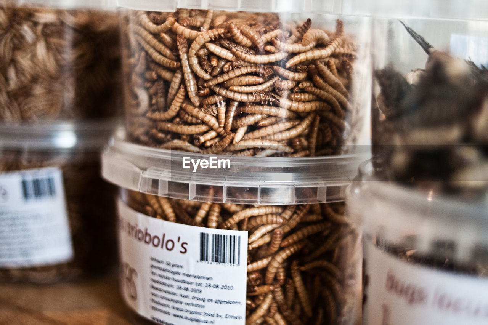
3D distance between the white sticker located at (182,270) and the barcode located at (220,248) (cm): 1.9
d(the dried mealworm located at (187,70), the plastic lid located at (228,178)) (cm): 4.4
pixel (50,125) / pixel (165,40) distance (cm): 10.0
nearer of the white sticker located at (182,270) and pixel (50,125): white sticker located at (182,270)
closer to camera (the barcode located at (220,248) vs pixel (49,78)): barcode located at (220,248)
